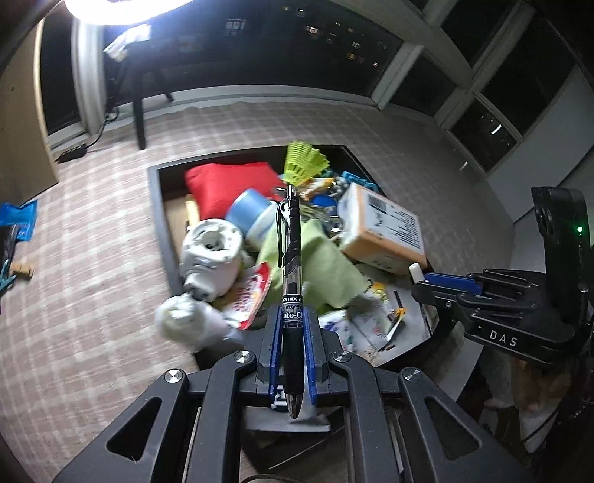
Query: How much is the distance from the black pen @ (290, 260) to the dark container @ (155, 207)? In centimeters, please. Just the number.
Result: 17.0
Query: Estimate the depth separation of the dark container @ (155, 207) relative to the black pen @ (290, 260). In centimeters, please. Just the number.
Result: 7.7
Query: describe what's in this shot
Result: A gripper with blue-lined fingers holds a pen over a dark bin of mixed items, including a yellow-green shuttlecock, a red pouch and a green cloth, with another gripper off to the right.
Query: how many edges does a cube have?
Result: A cube has 12 edges.
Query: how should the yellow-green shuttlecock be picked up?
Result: Gently, without crushing the skirt.
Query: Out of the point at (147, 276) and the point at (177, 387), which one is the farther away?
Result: point at (147, 276)
